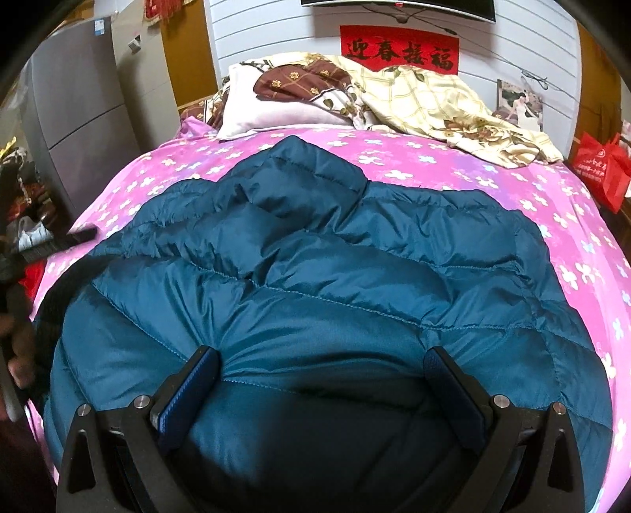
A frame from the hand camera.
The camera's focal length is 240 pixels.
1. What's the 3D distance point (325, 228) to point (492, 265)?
roughly 12.1 cm
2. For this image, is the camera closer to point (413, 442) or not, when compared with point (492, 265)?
yes
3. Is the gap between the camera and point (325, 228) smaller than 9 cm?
no
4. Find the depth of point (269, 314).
Maybe 11.8 cm.
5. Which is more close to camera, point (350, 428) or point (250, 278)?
point (350, 428)
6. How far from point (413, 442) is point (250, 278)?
Close to 11.6 cm.
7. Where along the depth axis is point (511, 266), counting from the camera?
13.4 cm.
